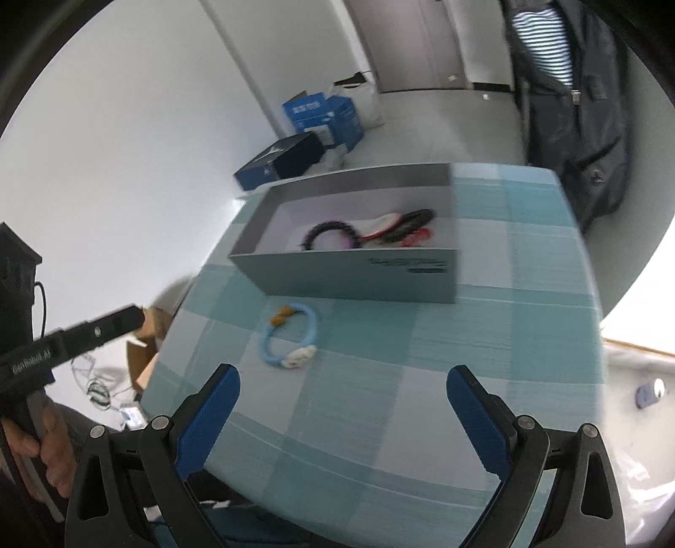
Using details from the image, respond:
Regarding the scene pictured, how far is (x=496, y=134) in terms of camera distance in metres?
1.014

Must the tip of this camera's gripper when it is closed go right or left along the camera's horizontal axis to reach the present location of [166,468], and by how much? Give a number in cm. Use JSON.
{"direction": "left", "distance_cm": 4.7}

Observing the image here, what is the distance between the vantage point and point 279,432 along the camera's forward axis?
174 mm

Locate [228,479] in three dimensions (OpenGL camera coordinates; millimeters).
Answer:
(-97, -156, -159)

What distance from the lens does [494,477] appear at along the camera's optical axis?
11.1 centimetres

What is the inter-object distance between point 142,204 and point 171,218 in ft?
0.471

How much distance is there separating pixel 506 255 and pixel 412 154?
1113 mm

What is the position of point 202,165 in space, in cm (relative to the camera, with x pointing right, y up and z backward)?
(-59.0, 52.5, -86.7)

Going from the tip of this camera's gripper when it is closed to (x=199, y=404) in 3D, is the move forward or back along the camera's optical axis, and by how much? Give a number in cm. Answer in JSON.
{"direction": "back", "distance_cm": 5.5}

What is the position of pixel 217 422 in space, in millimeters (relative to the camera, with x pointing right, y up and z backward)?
(-48, -49, -81)

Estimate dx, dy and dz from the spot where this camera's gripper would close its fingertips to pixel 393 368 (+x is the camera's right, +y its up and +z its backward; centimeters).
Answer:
(3.3, -1.7, -4.7)

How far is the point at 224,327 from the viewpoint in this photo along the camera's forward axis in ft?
0.822

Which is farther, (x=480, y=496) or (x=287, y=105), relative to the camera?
(x=287, y=105)

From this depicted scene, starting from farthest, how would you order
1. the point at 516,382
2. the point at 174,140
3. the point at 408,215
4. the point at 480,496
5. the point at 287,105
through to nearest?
the point at 287,105 > the point at 174,140 > the point at 408,215 > the point at 516,382 > the point at 480,496

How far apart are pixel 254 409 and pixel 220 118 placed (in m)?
1.186

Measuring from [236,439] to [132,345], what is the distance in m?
0.859

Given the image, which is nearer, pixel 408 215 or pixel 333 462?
pixel 333 462

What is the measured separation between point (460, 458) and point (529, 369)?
0.074 m

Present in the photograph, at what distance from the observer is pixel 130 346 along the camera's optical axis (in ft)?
2.261

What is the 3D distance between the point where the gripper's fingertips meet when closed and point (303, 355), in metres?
0.071

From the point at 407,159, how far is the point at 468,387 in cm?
120.1

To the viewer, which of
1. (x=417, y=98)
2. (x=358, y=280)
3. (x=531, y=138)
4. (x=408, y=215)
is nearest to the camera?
(x=358, y=280)

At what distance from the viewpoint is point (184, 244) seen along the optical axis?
2.920 feet

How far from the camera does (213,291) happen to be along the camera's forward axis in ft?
0.944

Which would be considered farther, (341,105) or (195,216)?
(341,105)

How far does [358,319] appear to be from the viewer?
207 mm

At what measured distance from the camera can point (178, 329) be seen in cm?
27.5
